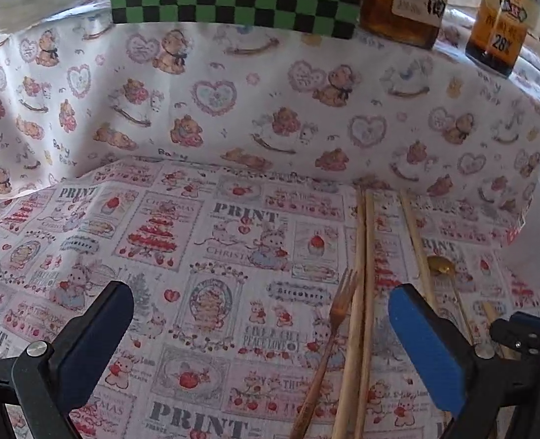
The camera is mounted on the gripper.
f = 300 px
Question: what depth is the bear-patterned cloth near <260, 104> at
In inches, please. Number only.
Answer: 9

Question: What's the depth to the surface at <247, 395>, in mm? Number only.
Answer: 153

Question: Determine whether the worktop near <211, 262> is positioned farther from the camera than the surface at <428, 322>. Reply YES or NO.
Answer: YES

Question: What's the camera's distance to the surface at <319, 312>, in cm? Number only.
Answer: 20

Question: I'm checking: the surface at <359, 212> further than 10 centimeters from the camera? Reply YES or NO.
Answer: YES

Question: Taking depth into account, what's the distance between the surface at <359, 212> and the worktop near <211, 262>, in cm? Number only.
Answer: 14

